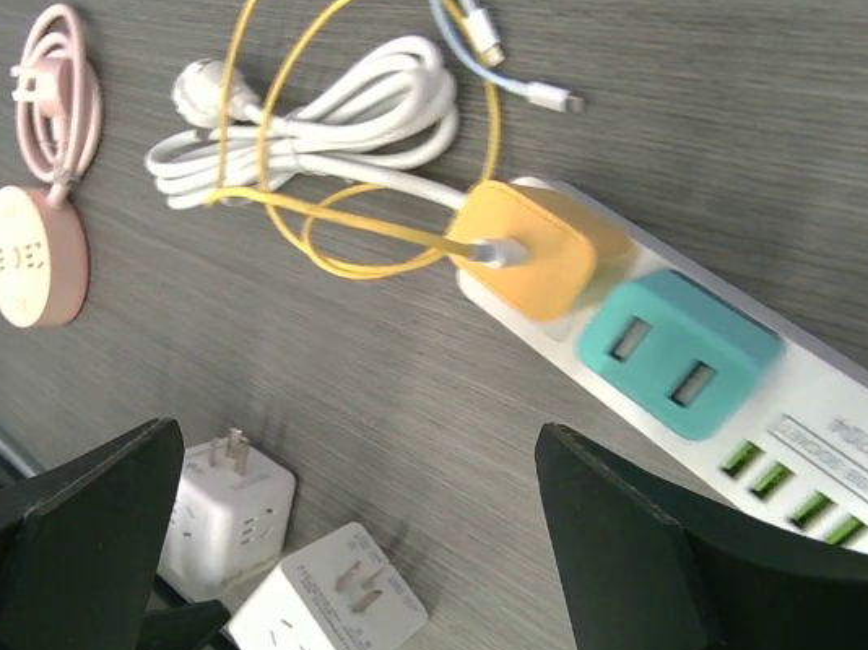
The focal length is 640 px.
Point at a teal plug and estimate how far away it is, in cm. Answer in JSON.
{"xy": [686, 356], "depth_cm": 15.1}
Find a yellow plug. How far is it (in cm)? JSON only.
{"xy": [571, 242], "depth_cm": 16.8}
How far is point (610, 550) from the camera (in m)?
0.103
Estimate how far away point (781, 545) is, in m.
0.076
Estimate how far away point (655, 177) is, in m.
0.218
